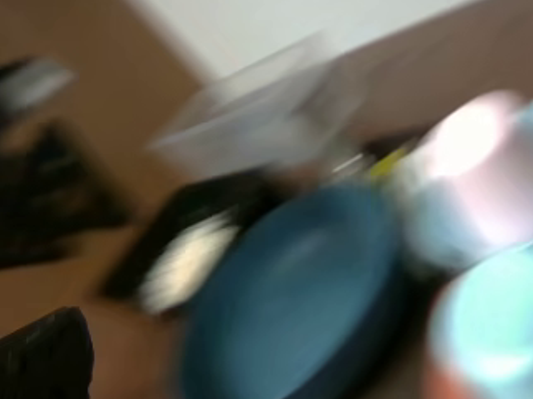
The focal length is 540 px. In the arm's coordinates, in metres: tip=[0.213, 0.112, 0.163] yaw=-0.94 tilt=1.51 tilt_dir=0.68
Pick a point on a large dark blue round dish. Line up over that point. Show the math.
Large dark blue round dish: pixel (302, 298)
Going straight down, the gripper lands: below the image
Offset right in the image ≈ -0.170 m
Offset up in the image ≈ 0.253 m
Image right, in the arm's axes = (cos(yaw), sin(yaw)) = (cos(-0.94), sin(-0.94)) = (0.590, -0.808)
Image up, in the arm's axes = (-sin(yaw), cos(yaw)) = (0.808, 0.590)
Move = offset right · image right + offset up · image up = -0.170 · (0.590, -0.808) + 0.253 · (0.808, 0.590) = (0.104, 0.287) m
Target = tip + move = (0.213, 0.112) + (0.104, 0.287) = (0.317, 0.399) m
Distance to move = √(0.104² + 0.287²) = 0.305 m
Lined up before the move (within 0.02 m)? 0.305 ≥ 0.02, so no
